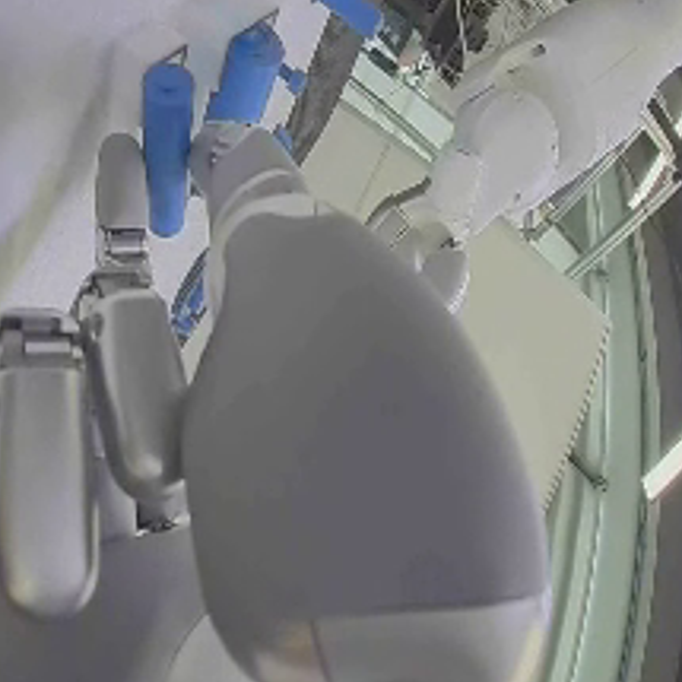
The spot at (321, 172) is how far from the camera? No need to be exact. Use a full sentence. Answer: The spot at (321, 172) is at a depth of 131 centimeters.
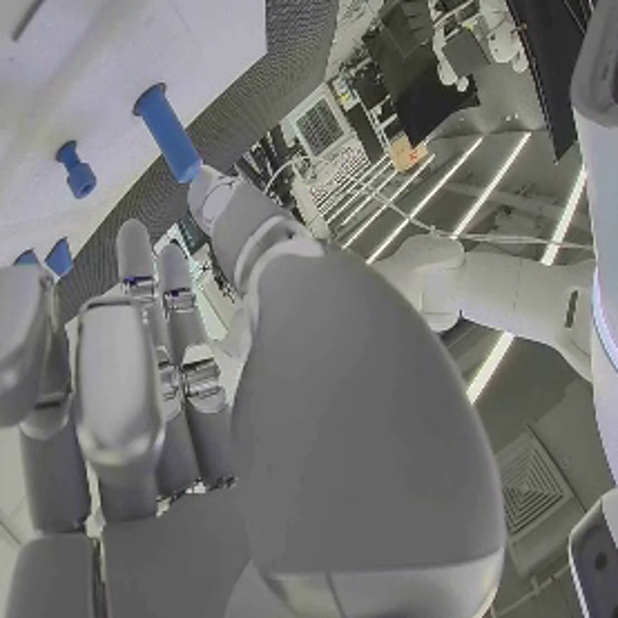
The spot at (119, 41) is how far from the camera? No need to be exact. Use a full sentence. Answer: The spot at (119, 41) is at a depth of 8 centimeters.
